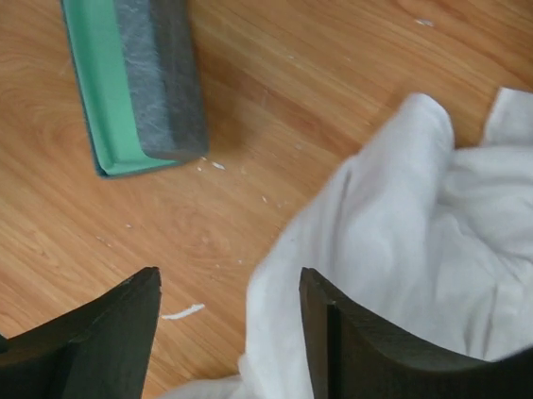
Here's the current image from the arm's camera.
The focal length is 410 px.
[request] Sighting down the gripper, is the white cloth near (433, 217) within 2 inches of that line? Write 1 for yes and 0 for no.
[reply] 0
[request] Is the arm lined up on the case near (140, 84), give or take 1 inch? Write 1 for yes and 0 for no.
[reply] 0
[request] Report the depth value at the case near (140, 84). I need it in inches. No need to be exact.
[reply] 8 inches
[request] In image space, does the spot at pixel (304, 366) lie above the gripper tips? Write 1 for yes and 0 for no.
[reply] 0
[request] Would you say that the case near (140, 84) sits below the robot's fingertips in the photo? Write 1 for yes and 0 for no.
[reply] 0
